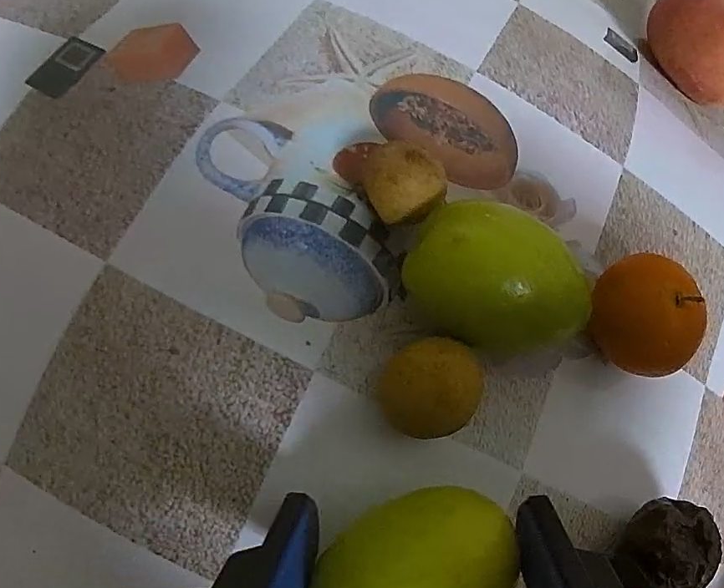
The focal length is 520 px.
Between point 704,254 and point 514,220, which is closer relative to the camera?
point 514,220

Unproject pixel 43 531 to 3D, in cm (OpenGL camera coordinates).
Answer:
(-8.4, -5.6, -10.3)

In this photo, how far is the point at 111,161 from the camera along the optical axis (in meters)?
0.138

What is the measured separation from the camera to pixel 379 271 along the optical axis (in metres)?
0.146

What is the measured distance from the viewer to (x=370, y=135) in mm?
159

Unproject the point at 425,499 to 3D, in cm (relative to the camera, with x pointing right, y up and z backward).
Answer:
(1.3, -4.2, -10.0)

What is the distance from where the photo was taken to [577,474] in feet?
0.459

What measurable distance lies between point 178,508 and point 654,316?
13.9 cm

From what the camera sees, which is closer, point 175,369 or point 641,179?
point 175,369

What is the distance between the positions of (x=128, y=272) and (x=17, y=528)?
0.075 metres

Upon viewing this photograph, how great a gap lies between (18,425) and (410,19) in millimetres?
187

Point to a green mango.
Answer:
[415,578]

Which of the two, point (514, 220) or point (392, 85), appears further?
point (392, 85)

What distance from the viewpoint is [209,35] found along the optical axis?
0.158 m

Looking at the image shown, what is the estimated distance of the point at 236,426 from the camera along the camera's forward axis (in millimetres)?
124

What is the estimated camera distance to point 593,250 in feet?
0.542

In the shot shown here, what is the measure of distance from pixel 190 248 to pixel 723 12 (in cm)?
25.1

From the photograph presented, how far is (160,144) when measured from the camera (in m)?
0.143
